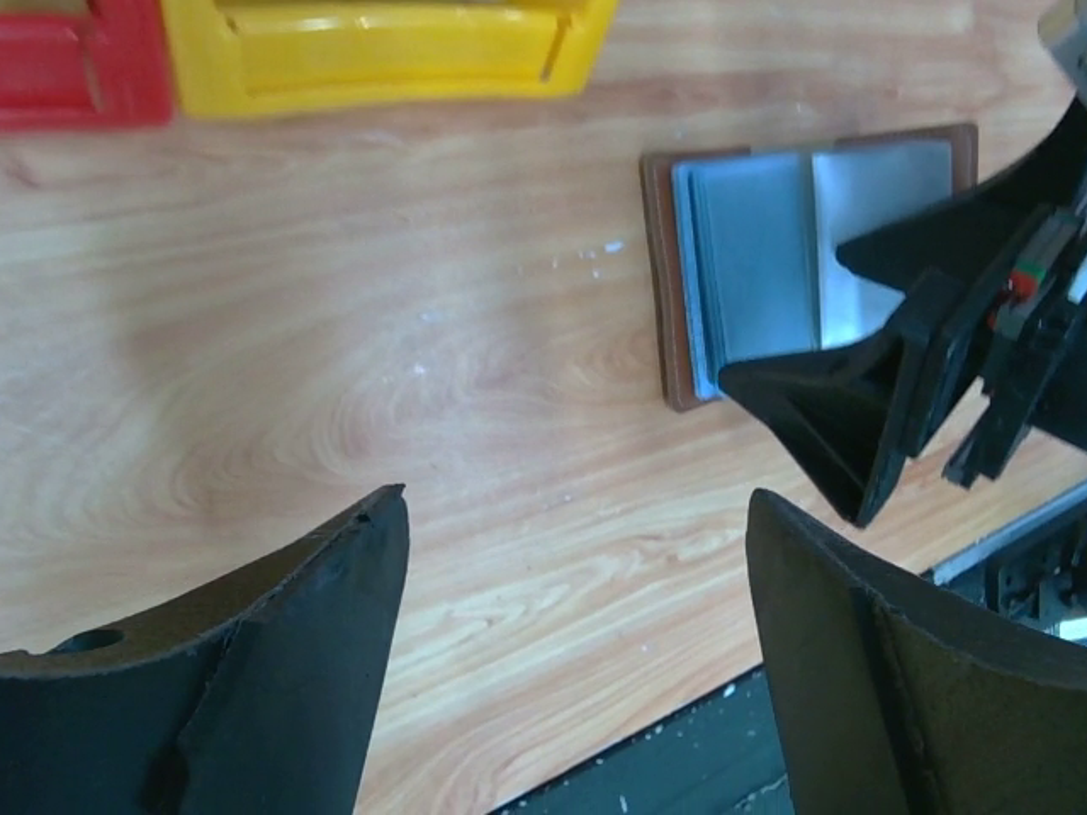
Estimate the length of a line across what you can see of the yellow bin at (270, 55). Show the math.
Real size ≈ 11.7 cm
Edges: (172, 58), (595, 58)
Apparent size = 595 - 172 = 423 px
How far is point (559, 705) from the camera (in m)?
0.305
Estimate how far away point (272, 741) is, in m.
0.084
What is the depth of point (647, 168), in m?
0.286
